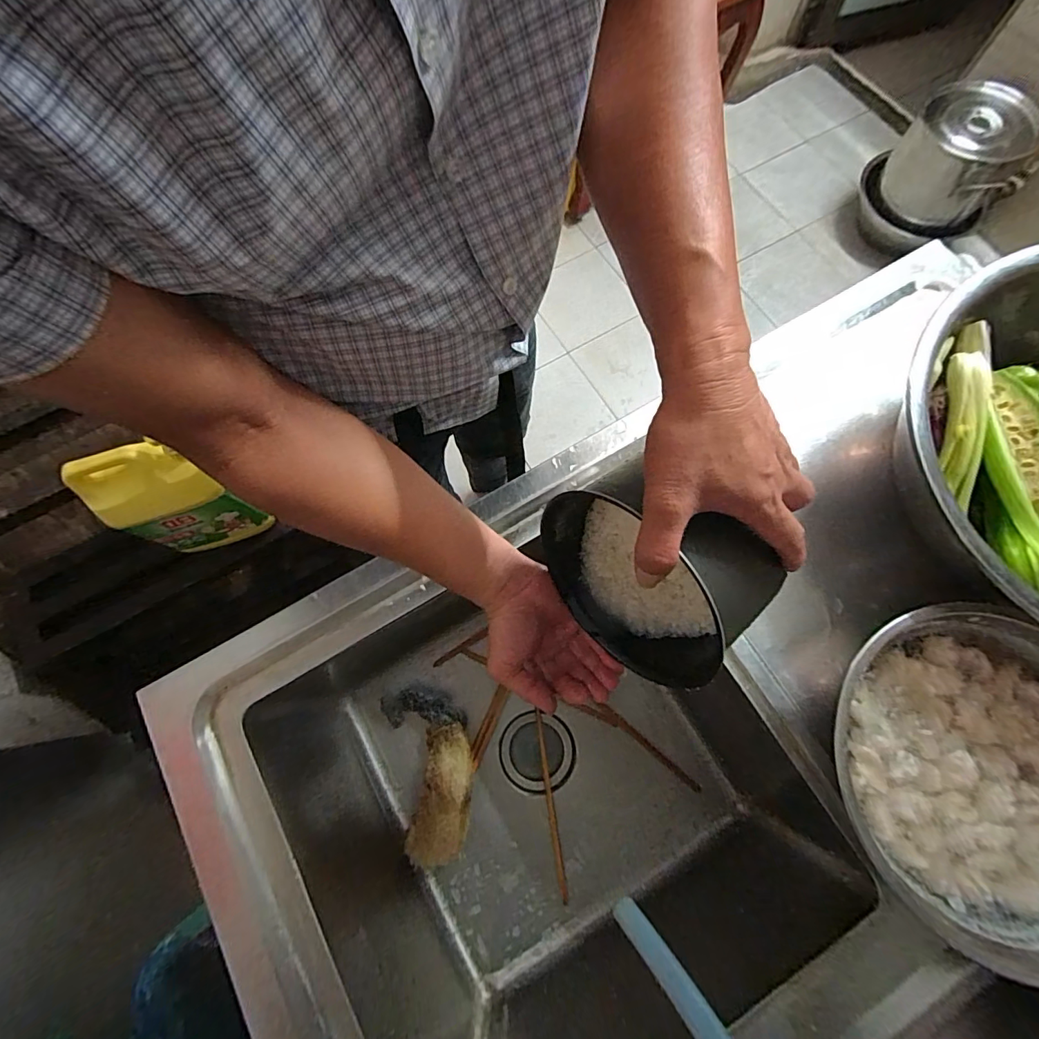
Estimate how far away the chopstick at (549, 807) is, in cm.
70.1
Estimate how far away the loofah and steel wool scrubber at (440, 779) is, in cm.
69.1
